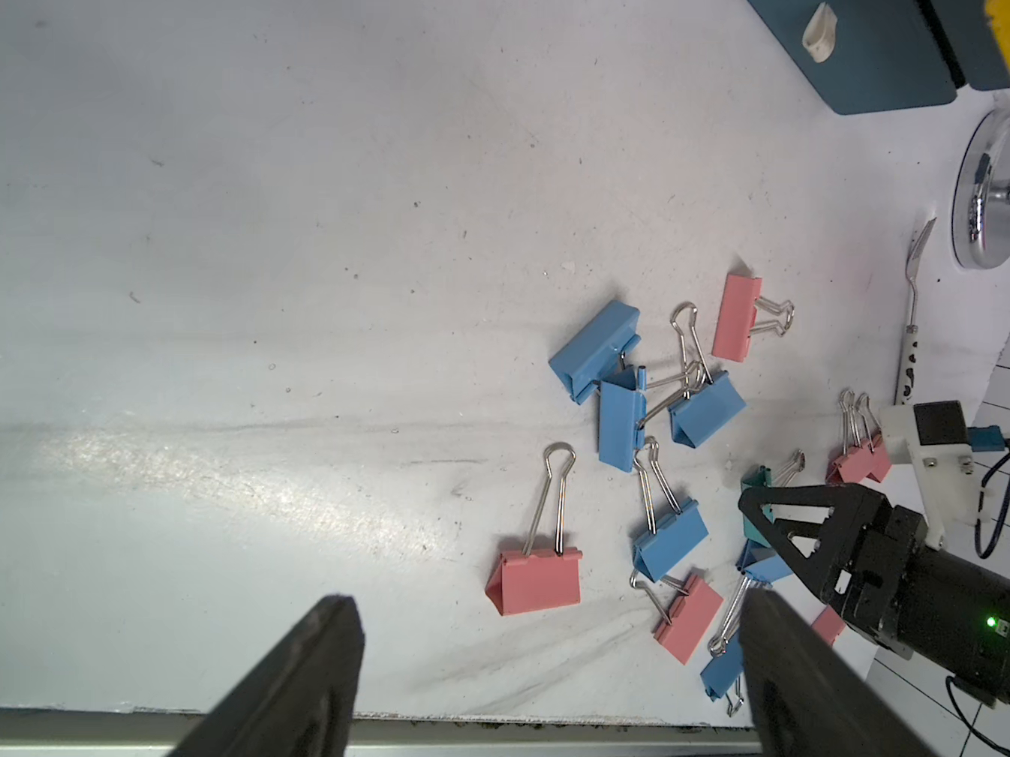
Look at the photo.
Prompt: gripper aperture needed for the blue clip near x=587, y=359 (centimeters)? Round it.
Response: 3 centimeters

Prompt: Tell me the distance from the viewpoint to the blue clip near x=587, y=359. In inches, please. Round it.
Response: 10 inches

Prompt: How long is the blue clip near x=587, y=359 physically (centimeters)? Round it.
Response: 5 centimeters

